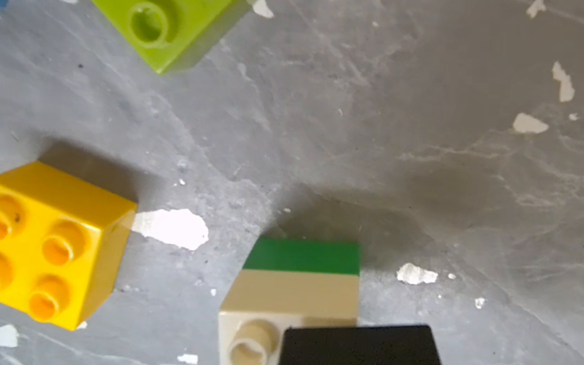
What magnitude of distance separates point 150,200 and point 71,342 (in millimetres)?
57

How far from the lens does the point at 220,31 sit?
0.392 feet

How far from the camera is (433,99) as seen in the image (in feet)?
0.408

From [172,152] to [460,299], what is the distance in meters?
0.099

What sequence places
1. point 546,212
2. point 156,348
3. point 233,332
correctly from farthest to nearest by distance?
1. point 156,348
2. point 546,212
3. point 233,332

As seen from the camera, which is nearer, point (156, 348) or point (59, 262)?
point (59, 262)

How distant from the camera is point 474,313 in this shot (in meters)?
0.139

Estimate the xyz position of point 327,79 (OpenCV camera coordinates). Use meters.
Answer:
(0.011, -0.028, 0.127)

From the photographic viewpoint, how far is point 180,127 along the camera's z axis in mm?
137

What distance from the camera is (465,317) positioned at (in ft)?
0.459

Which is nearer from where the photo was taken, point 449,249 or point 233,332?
point 233,332

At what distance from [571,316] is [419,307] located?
0.161ft

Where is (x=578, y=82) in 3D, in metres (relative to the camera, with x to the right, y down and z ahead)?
(0.082, -0.027, 0.117)

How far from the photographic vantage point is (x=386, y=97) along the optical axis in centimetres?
12.6

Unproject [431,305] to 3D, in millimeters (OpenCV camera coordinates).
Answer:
(45, 37, 140)

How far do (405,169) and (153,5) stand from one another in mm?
77

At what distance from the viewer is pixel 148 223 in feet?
0.481

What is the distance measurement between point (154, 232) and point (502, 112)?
0.111m

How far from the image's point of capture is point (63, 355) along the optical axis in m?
0.165

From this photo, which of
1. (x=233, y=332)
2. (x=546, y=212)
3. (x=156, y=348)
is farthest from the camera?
(x=156, y=348)

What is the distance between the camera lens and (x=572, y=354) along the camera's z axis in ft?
0.454

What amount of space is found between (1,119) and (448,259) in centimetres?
14.0
